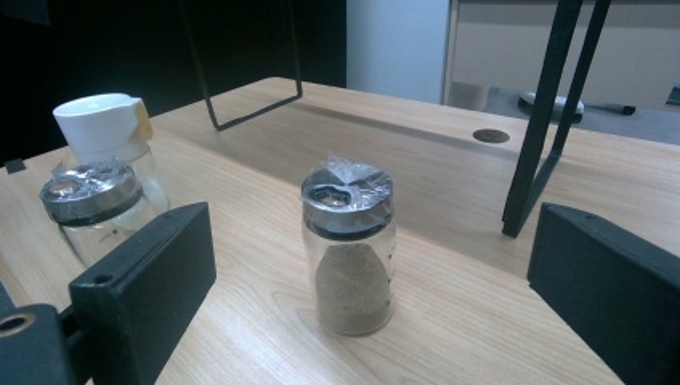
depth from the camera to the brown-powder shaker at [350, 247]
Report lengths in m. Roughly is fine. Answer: 0.23 m.
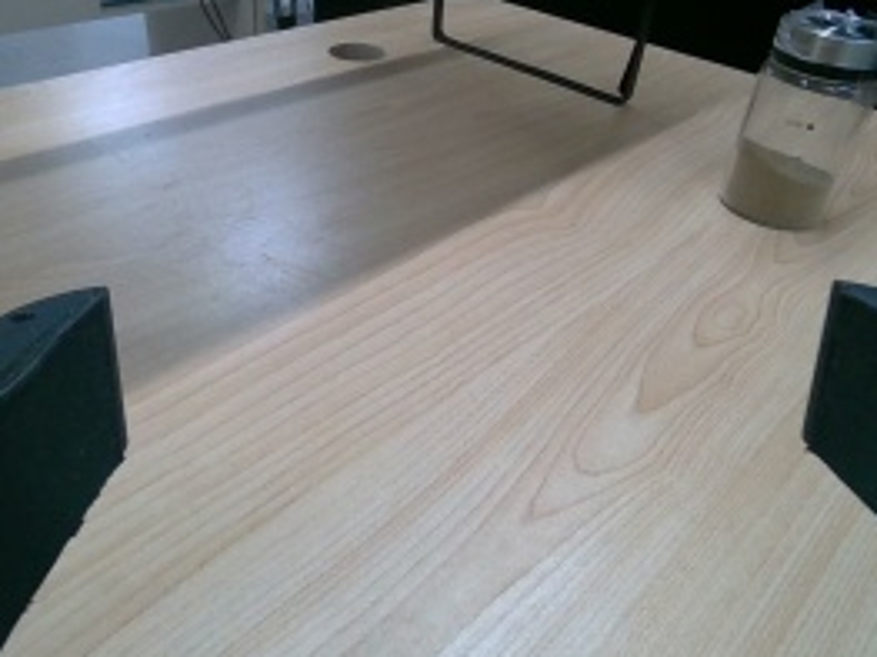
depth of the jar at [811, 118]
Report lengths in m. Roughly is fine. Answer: 0.41 m.
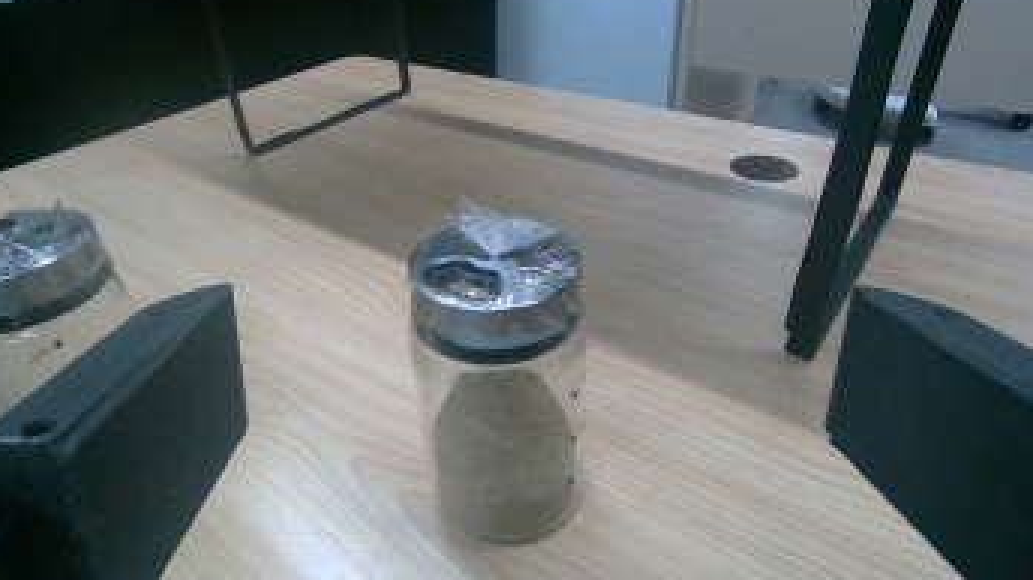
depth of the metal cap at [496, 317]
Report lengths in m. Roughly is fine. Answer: 0.22 m.
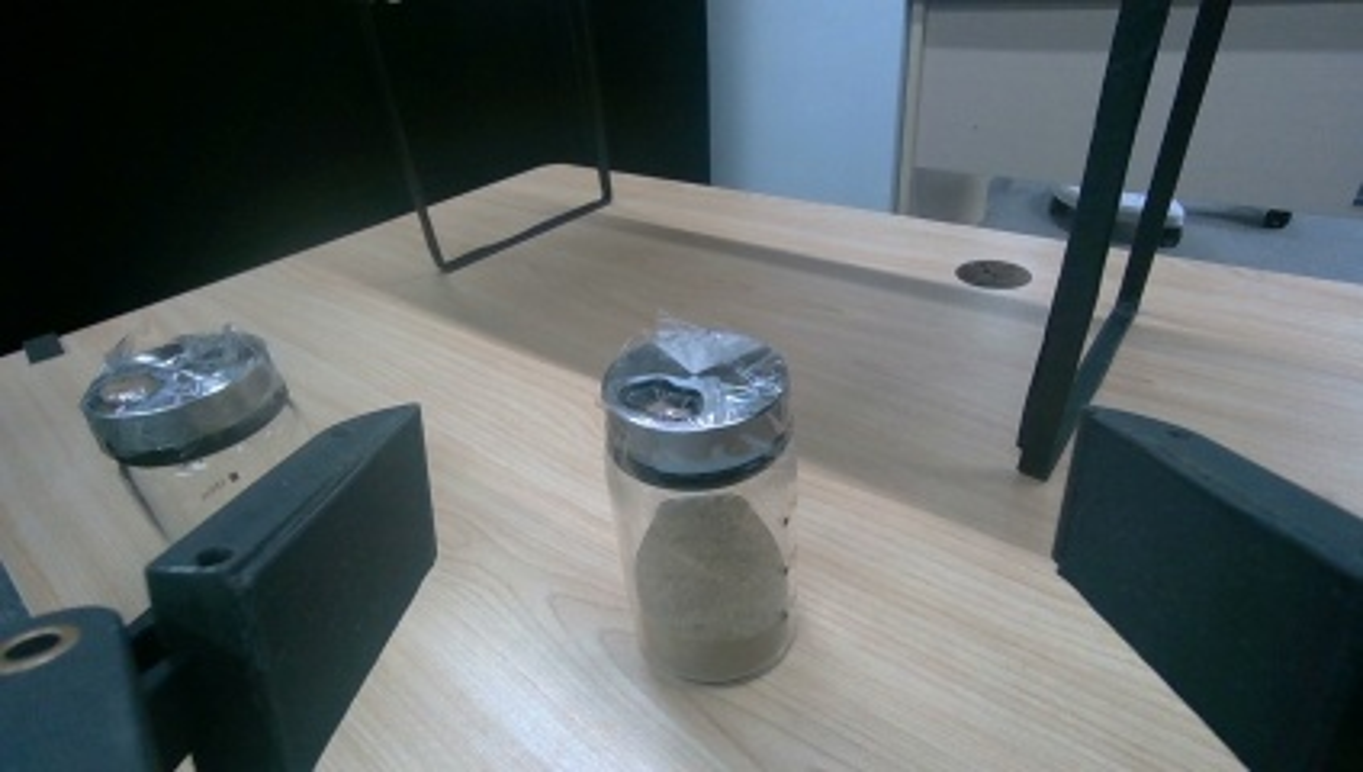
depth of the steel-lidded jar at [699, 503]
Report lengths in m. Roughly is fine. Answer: 0.23 m.
